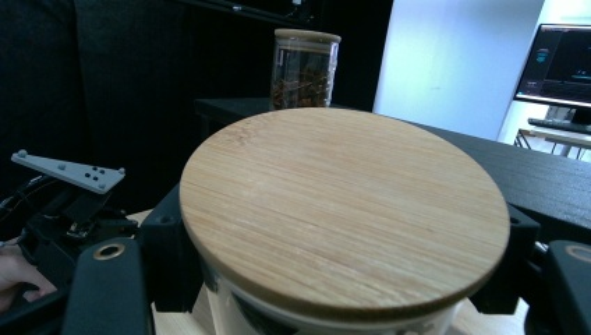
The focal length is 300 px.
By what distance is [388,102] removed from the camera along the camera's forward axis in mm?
1846

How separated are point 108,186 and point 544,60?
184.2 centimetres

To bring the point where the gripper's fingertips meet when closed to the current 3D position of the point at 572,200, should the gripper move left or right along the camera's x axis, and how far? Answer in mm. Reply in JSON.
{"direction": "right", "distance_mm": 159}

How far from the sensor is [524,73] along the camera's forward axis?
1469mm

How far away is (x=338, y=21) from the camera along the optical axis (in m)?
1.587

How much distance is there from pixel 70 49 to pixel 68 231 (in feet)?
3.083

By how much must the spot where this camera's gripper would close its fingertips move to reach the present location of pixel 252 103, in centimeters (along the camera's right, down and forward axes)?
(-6.1, -8.5, 26.6)

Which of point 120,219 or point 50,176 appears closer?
point 50,176

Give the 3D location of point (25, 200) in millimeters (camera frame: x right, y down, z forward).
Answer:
(-253, 32, 283)

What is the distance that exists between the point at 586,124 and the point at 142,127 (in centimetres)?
199.5

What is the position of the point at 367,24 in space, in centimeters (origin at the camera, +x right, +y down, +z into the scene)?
(37.4, -73.4, 155.7)

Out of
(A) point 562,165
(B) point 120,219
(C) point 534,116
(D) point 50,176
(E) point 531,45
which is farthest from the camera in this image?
(C) point 534,116

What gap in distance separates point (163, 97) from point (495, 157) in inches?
47.36

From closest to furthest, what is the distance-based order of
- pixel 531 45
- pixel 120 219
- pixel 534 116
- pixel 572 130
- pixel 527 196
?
pixel 527 196 → pixel 120 219 → pixel 572 130 → pixel 531 45 → pixel 534 116

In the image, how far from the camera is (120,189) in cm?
120.1

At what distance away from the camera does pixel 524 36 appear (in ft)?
4.638

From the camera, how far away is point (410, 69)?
1.735 m

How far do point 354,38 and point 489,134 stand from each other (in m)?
0.864

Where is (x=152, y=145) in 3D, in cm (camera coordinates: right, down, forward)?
(-58.1, -8.6, 123.7)

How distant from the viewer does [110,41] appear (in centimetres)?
102.2

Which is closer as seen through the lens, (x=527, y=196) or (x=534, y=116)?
(x=527, y=196)

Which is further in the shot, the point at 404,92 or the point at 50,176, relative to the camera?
the point at 404,92

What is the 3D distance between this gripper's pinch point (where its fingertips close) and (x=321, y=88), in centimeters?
21.1

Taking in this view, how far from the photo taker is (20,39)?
2.841ft

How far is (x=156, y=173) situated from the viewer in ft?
4.221

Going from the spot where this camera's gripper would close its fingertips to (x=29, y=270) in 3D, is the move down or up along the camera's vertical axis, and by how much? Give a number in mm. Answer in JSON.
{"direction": "down", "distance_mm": 88}

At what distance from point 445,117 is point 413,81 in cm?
27.5
